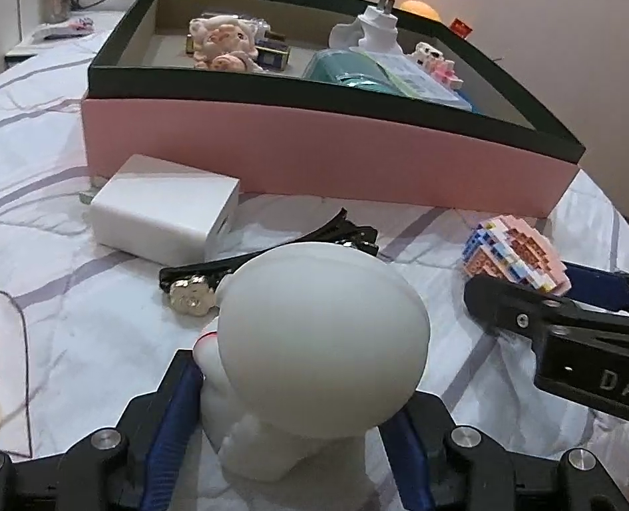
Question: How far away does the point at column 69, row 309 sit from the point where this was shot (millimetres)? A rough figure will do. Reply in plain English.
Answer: 121 mm or so.

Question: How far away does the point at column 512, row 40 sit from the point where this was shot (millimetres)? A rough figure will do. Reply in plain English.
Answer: 1257 mm or so.

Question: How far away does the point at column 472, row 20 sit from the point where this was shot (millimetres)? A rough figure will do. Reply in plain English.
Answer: 1206 mm or so.

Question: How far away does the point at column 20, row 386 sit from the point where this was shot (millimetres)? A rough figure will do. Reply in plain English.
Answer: 98 mm or so.

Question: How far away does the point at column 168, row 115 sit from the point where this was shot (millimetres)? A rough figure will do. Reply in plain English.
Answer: 151 mm or so.

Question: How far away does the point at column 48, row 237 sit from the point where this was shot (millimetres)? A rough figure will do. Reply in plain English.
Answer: 138 mm or so.

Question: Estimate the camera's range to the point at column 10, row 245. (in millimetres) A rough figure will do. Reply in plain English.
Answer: I'd say 129 mm.

